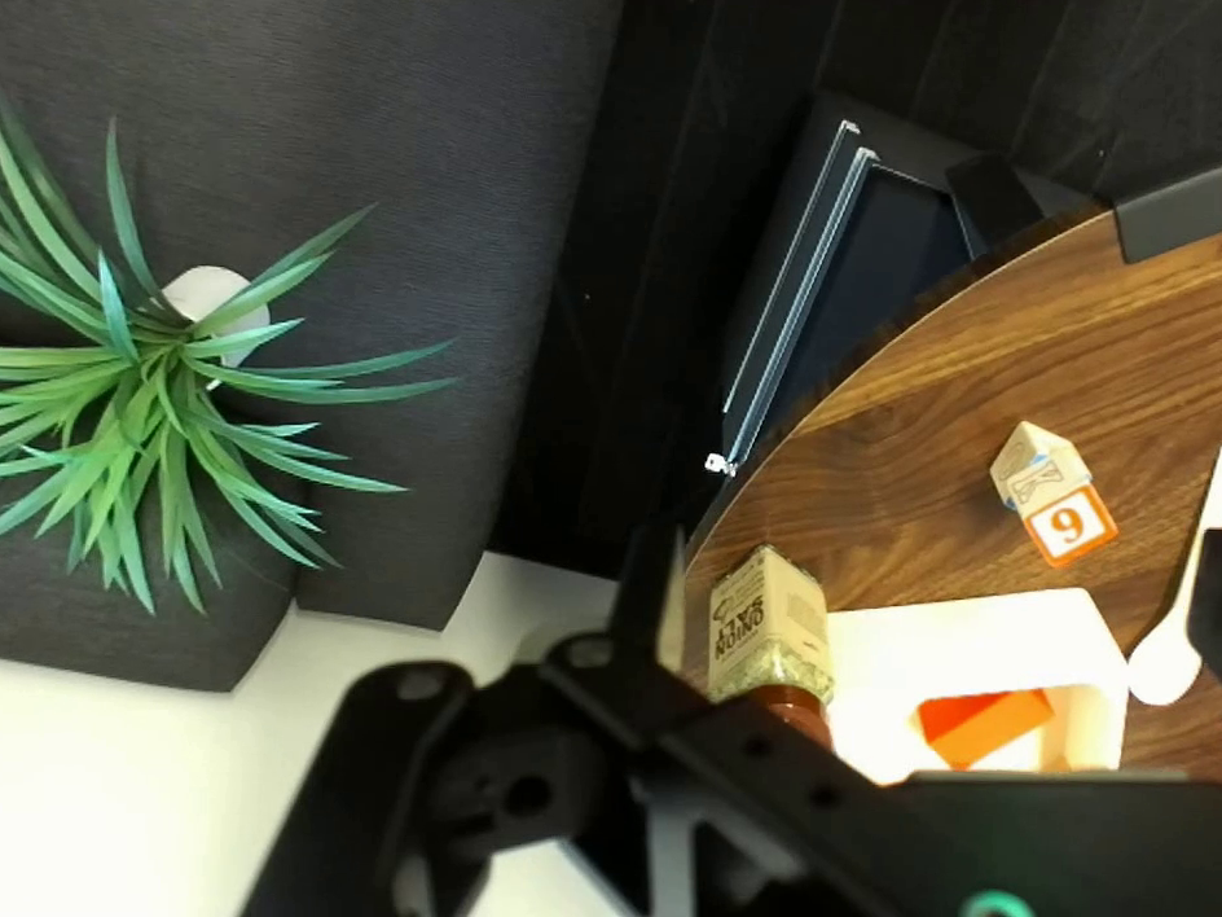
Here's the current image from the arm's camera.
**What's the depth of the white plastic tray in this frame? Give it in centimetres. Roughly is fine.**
44 centimeters

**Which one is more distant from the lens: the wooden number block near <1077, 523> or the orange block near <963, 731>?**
the orange block

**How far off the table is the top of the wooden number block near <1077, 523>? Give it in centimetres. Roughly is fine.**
5 centimeters

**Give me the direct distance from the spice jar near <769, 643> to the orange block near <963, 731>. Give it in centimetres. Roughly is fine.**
13 centimeters

